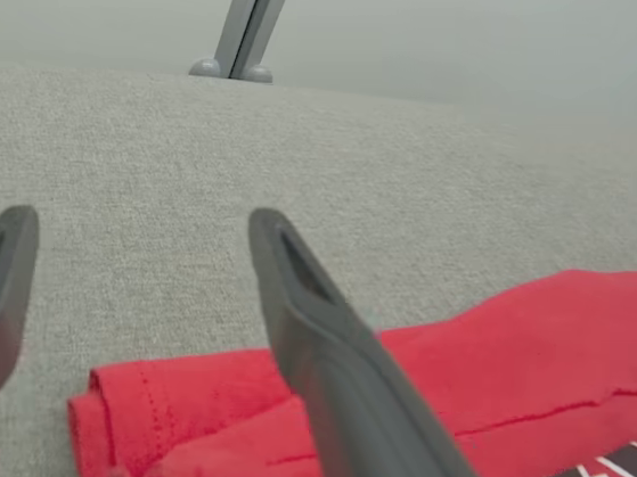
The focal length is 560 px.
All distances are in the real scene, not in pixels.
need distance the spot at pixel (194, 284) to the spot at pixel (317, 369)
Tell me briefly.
Roughly 13.8 centimeters.
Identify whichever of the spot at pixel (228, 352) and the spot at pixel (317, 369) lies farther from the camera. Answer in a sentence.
The spot at pixel (228, 352) is deeper.
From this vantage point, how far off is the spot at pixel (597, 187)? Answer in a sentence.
The depth is 41.5 centimeters.
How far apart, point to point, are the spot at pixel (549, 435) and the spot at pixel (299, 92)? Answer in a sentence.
It's about 26.1 centimeters.
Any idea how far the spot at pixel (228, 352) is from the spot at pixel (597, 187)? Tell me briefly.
Roughly 31.1 centimeters.
